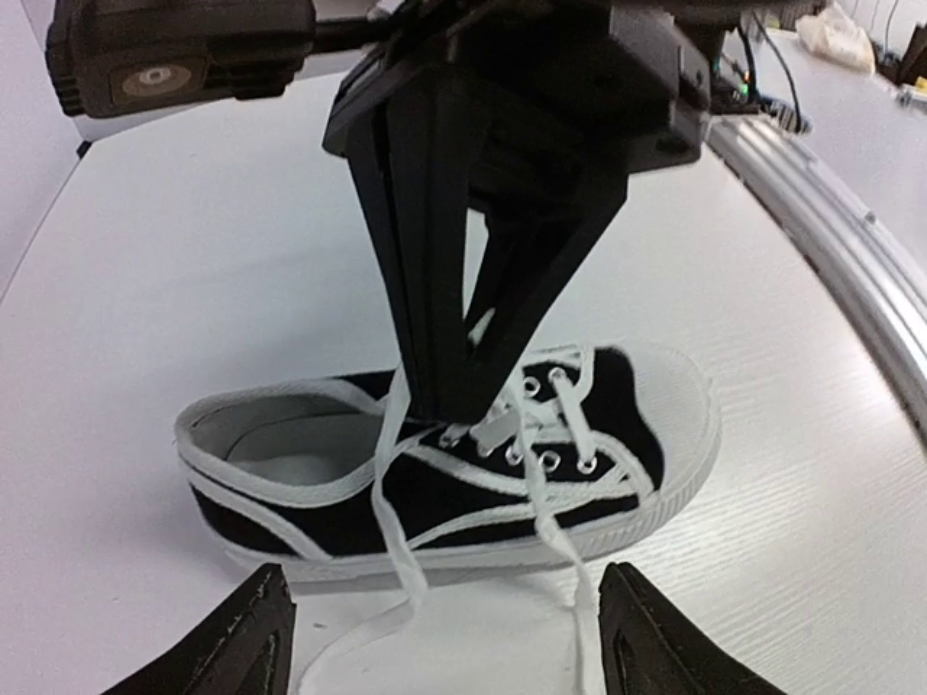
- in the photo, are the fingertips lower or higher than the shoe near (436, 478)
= lower
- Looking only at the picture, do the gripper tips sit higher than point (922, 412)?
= no
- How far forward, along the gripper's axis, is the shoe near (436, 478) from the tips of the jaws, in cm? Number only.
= 7.4
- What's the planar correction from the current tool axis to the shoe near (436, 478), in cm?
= left by 0.5, then down by 3.2
